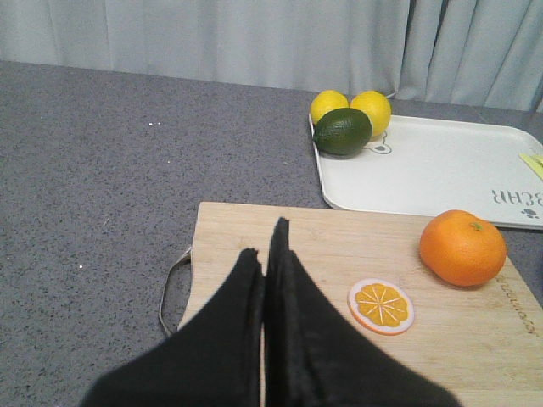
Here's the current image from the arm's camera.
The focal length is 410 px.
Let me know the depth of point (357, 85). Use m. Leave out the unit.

0.786

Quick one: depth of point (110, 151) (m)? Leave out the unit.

0.540

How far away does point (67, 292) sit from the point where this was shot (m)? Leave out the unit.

0.360

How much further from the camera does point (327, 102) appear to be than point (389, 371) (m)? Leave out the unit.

0.557

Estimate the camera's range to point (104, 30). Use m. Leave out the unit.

0.691

